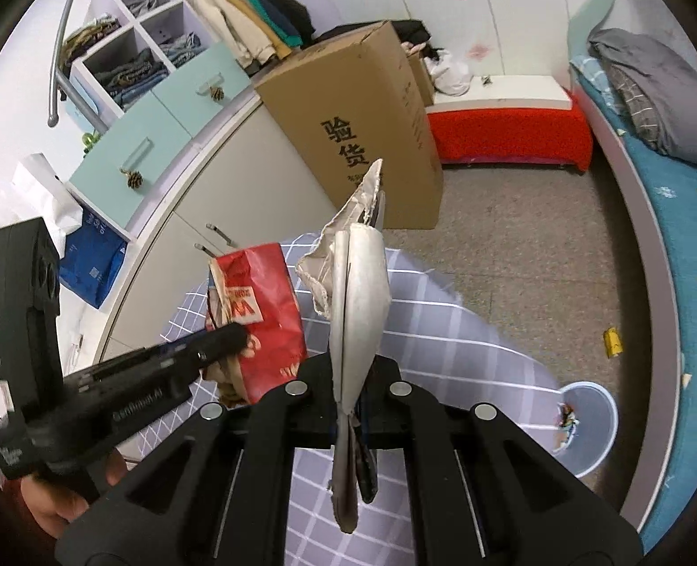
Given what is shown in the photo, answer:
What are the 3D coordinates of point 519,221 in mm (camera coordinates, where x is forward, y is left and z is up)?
(974, -720, 249)

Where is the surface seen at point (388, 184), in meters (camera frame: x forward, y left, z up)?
(1.003, -0.153, 0.377)

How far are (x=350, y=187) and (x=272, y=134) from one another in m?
0.39

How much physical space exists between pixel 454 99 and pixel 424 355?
115.3 centimetres

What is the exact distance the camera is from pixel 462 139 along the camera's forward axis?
1.02 metres

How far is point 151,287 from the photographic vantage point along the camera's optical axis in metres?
0.59

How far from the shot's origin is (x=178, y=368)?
0.10 meters

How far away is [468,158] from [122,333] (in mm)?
1478

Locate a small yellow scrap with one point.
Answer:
[612,342]

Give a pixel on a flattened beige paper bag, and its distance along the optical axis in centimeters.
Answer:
(358, 295), 8.1 centimeters

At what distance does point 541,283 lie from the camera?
82.5cm

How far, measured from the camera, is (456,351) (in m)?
0.22

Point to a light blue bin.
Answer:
(589, 430)

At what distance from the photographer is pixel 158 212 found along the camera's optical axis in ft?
2.04

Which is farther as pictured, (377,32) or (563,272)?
(563,272)

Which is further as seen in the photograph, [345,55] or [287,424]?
[345,55]

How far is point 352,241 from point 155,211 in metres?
0.83

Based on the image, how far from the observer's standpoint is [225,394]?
16.2 cm

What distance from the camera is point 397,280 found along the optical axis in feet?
0.92

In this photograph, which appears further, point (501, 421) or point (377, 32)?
point (377, 32)
